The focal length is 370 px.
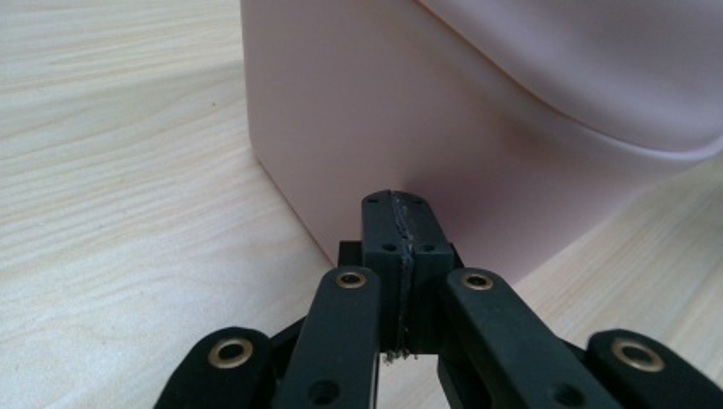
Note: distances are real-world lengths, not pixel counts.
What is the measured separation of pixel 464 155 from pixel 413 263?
2.6 cm

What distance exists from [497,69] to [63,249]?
18.2cm

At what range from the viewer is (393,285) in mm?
82

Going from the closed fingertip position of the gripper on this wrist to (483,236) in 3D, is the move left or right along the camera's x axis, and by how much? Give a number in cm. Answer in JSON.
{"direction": "right", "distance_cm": 2.1}

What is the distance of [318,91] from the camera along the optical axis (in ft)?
0.38

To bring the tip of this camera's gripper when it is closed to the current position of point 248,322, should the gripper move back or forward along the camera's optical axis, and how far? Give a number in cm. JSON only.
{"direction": "forward", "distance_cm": 4.1}

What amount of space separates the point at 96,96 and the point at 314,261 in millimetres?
163

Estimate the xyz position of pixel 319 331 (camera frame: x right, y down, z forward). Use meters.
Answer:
(-0.007, 0.021, 0.061)

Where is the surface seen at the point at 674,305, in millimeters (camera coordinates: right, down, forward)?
(176, 57, 206)

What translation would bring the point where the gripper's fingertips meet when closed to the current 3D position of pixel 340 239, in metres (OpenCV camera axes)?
(-0.019, 0.008, 0.051)

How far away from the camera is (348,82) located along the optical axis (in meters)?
0.10

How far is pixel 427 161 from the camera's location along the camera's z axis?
0.09m

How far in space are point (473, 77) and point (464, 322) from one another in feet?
0.15

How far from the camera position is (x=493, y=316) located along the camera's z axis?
0.209 feet

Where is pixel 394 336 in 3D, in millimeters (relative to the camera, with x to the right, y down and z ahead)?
(8, 30, 84)

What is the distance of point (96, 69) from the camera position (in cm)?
22.6

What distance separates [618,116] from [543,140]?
1.2 cm

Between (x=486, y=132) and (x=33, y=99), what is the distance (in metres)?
0.25

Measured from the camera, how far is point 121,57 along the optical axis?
236 mm

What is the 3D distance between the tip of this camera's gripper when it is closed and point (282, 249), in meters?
0.08

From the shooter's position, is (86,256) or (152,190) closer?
(86,256)

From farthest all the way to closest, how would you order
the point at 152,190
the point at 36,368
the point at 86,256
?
the point at 152,190
the point at 86,256
the point at 36,368

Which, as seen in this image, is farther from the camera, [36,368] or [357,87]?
[36,368]

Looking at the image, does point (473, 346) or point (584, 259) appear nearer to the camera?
point (473, 346)

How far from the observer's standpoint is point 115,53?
237 mm

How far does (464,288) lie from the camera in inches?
2.81

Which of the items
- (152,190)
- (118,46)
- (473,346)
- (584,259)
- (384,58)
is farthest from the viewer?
(118,46)
